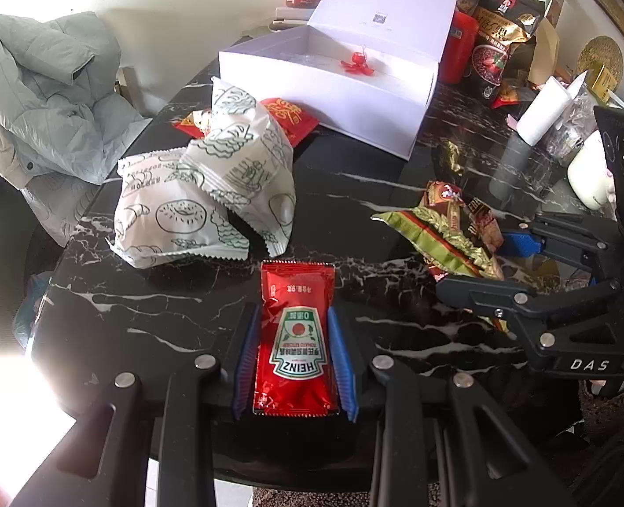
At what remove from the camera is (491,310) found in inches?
4.25

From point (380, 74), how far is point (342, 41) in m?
0.084

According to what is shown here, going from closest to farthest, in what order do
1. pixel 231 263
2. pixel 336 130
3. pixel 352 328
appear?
pixel 352 328
pixel 231 263
pixel 336 130

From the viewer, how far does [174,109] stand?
249 mm

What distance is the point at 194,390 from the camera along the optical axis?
0.064 m

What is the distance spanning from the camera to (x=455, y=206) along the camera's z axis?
122mm

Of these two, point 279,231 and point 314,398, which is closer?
point 314,398

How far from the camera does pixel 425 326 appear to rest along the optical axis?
153 millimetres

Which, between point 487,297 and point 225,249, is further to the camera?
point 225,249

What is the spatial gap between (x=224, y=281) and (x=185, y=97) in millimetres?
255

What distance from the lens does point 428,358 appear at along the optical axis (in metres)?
0.142

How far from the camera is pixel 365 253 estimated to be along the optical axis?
0.175 metres

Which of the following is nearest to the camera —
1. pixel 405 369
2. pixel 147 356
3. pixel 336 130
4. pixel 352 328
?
pixel 405 369

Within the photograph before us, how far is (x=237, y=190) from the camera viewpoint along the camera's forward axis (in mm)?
134

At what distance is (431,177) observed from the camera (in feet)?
0.745

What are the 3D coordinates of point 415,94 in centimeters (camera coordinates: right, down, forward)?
(15.5, -22.7, 32.4)

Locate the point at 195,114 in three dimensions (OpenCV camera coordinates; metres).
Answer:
(-0.105, -0.127, 0.207)

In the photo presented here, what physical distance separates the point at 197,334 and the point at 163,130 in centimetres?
21.4

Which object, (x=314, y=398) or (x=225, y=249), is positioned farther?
(x=225, y=249)

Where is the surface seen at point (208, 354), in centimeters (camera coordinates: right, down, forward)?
(-3.3, 3.4, 8.0)

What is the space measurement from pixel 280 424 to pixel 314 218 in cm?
13.2

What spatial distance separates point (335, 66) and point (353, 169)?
247 mm

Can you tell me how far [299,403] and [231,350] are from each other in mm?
43
